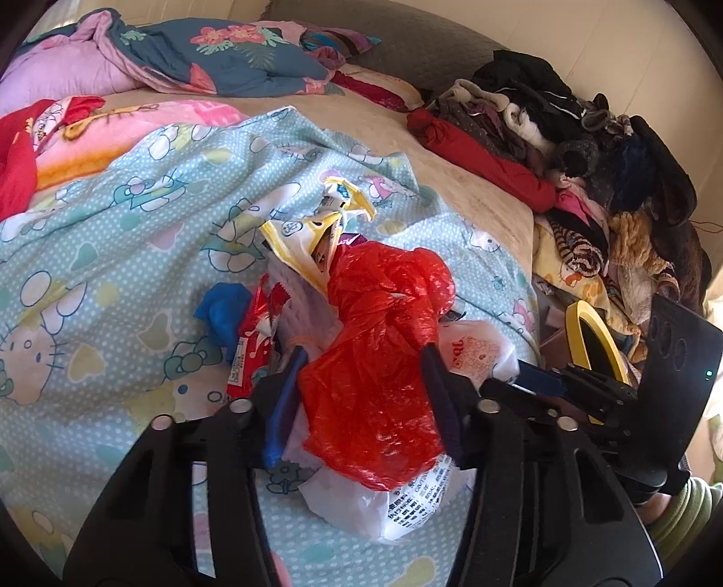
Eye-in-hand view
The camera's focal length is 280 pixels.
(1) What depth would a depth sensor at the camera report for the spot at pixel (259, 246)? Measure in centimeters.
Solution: ~22.4 centimeters
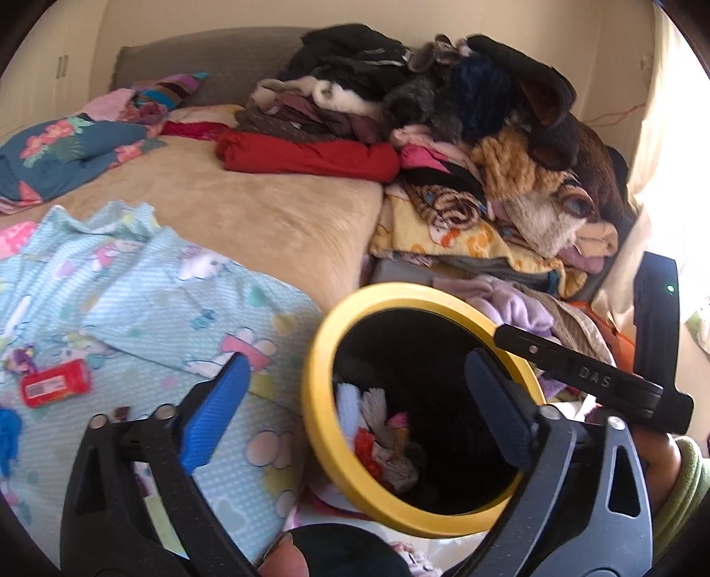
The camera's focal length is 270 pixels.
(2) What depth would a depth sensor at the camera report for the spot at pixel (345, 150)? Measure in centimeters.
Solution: ~70.1 centimeters
